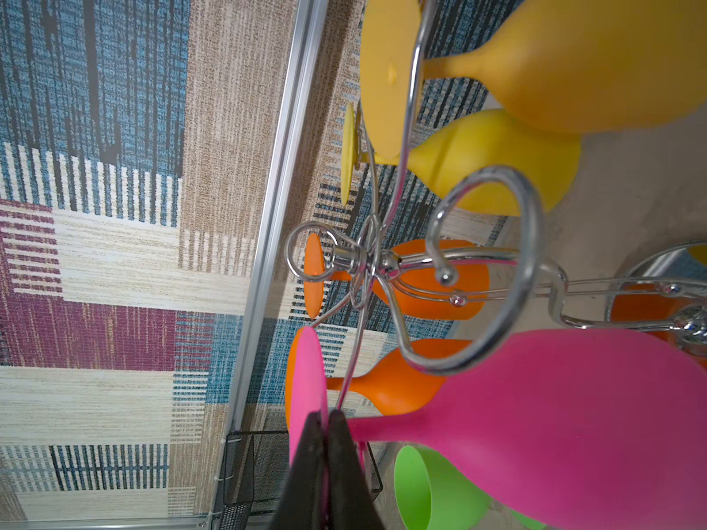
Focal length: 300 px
Operator: Camera distance of pixel <3, 227>?
[A] 0.35 m
[B] 0.75 m
Robot: A
Operator: What's the spatial distance between pixel <647, 376> and pixel <368, 280>?
[A] 0.29 m
[B] 0.19 m
[C] 0.12 m
Robot: C
Operator: Pick the farther one: pixel <106, 507> or pixel <368, 280>.
[A] pixel <106, 507>
[B] pixel <368, 280>
Robot: A
Operator: the depth at pixel <119, 105>?
[A] 0.09 m
[B] 0.63 m
[C] 0.33 m
[D] 0.17 m
Robot: C
Operator: Work out which of pixel <647, 376> and pixel <335, 395> is closer to the camera.
[A] pixel <335, 395>
[B] pixel <647, 376>
Robot: B
Operator: Can you tell how far pixel <39, 158> is from the camera?
[A] 0.07 m
[B] 0.33 m
[C] 0.15 m
Robot: B
